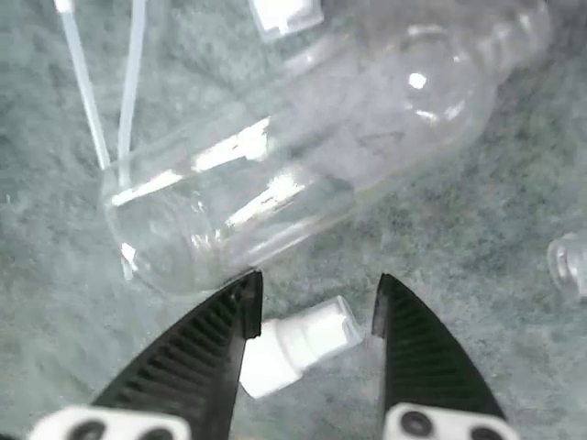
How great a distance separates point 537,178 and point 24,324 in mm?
184

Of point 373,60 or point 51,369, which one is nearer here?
point 373,60

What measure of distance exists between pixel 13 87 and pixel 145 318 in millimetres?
84

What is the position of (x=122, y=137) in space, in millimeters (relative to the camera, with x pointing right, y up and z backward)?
(-55, 25, -127)

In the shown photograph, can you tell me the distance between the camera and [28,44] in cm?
11.6

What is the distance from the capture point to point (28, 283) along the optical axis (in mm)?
145

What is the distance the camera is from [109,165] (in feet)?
0.427

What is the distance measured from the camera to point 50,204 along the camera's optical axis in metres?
0.135

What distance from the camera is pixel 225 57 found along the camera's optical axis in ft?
0.390

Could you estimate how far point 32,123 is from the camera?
0.125 metres

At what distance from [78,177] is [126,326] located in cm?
5.6

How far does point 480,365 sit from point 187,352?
112 mm

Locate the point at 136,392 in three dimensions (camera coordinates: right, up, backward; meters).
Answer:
(-0.033, -0.034, -0.083)

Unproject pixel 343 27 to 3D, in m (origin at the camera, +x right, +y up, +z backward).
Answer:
(0.012, 0.054, -0.116)

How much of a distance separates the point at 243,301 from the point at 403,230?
0.187 feet

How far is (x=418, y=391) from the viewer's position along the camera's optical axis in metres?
0.085

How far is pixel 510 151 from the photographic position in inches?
5.01

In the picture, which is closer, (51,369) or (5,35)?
(5,35)

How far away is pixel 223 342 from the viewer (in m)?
0.101

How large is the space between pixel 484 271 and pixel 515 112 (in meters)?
0.053

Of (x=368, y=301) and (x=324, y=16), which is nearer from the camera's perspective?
(x=324, y=16)
